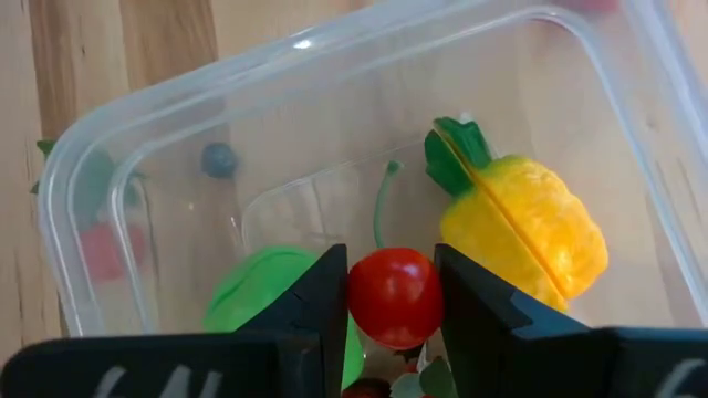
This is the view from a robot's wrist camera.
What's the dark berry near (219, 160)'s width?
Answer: 1.6 cm
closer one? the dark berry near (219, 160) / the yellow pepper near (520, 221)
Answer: The yellow pepper
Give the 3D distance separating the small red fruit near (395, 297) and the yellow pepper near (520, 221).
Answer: 5.4 cm
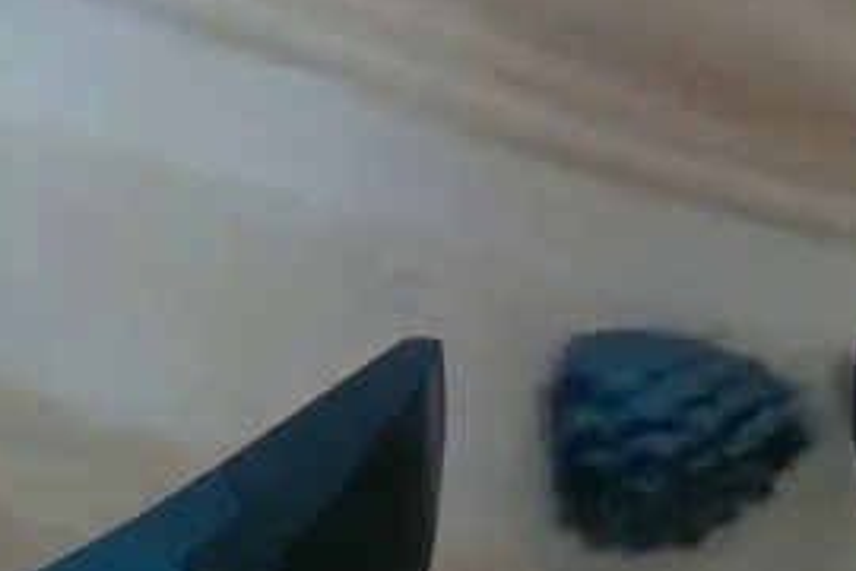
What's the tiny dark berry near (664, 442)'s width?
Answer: 2.8 cm
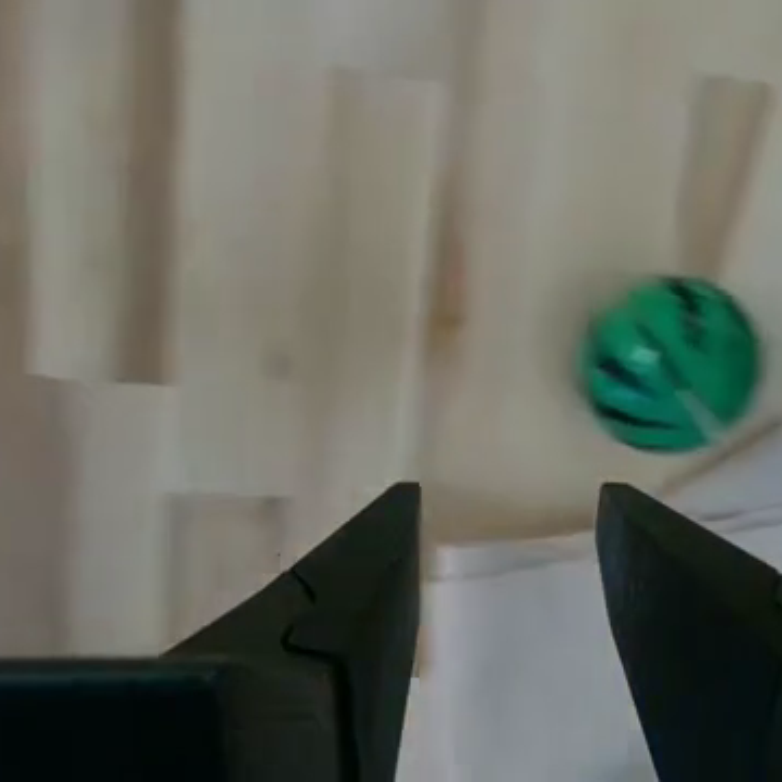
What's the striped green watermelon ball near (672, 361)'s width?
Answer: 5.8 cm
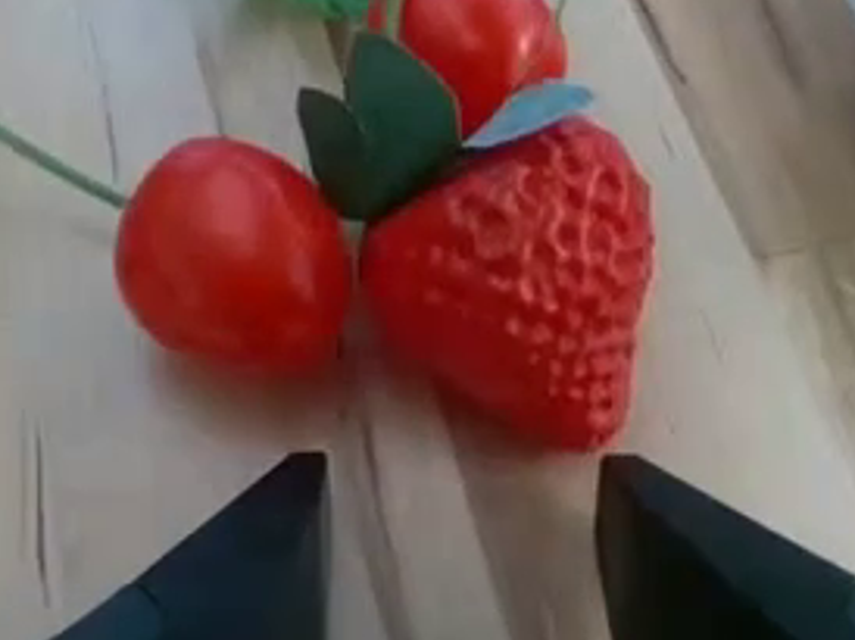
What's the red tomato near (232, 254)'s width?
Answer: 2.5 cm
